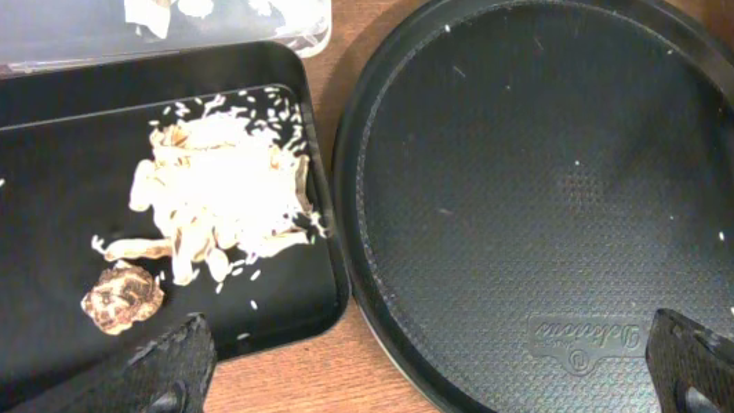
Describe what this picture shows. A black rectangular tray holding a pile of pale pieces and a brown and cream lump sits beside a round black pan on a wooden surface, with part of a clear plastic container at the top and dark gripper fingers at the bottom edges.
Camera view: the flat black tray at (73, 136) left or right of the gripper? Left.
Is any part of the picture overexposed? Yes, the pale pile.
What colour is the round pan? The round pan is black.
